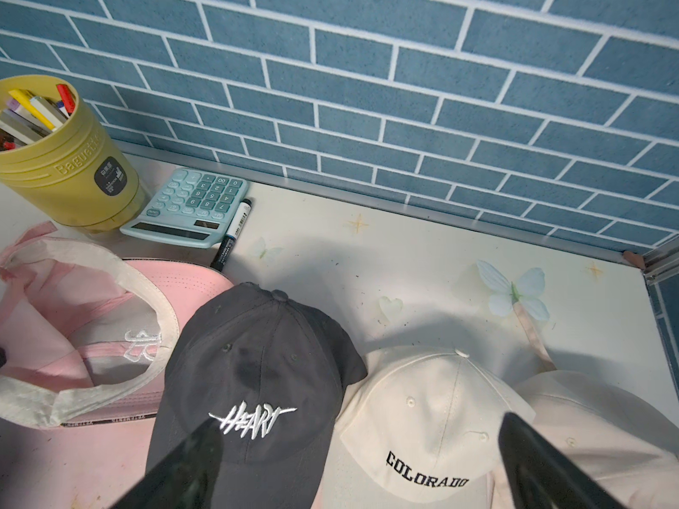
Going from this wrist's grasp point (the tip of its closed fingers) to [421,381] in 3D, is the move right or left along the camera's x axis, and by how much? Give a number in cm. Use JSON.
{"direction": "right", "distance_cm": 7.5}

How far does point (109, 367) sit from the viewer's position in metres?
0.331

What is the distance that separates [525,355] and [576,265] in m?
0.187

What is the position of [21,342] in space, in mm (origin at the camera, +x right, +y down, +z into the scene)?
(-296, 77, 280)

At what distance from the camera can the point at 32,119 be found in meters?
0.347

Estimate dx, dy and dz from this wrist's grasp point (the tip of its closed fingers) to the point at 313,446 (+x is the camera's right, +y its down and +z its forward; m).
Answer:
(-0.031, 0.132, 0.198)

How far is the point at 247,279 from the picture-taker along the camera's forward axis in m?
0.411

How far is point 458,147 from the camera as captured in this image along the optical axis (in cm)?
39.3

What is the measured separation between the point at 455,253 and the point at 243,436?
0.364m

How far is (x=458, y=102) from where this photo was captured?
0.345 m

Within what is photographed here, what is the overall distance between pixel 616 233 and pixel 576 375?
0.251m

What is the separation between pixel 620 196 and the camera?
1.256ft

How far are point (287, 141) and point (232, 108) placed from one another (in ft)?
0.284

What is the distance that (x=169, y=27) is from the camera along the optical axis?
1.177 feet

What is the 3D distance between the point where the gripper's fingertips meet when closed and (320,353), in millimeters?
180

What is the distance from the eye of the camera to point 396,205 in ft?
1.632

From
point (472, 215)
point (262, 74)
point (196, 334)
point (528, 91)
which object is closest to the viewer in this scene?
point (196, 334)

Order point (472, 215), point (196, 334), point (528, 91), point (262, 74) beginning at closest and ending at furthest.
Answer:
point (196, 334) → point (528, 91) → point (262, 74) → point (472, 215)

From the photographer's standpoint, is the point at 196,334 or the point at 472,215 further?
the point at 472,215

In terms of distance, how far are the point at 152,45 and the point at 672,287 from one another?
33.11 inches

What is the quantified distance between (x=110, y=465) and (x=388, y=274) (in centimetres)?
38.0

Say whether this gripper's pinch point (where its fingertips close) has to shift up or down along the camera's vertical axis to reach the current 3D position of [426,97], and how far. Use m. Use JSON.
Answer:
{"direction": "up", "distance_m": 0.232}

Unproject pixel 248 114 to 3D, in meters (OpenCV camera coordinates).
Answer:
(-0.132, -0.190, 0.433)

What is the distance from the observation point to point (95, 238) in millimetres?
419

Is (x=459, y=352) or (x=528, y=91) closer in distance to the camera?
(x=459, y=352)

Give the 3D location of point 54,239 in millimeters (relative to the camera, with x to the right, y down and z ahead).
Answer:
(-309, -14, 327)

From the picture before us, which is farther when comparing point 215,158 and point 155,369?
point 215,158
